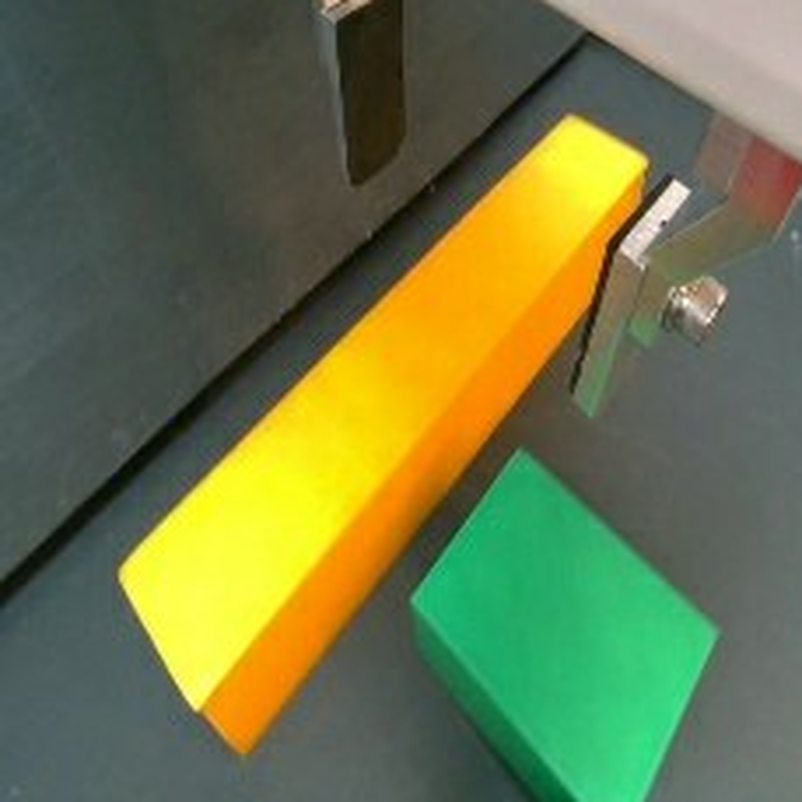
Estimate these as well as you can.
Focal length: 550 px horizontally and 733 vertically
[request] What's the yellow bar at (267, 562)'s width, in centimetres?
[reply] About 5.3 centimetres
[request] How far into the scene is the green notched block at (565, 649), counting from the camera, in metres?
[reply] About 0.129 metres
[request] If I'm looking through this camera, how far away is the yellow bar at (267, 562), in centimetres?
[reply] About 13.5 centimetres
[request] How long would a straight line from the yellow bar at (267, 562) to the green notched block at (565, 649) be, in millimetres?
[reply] About 74 millimetres
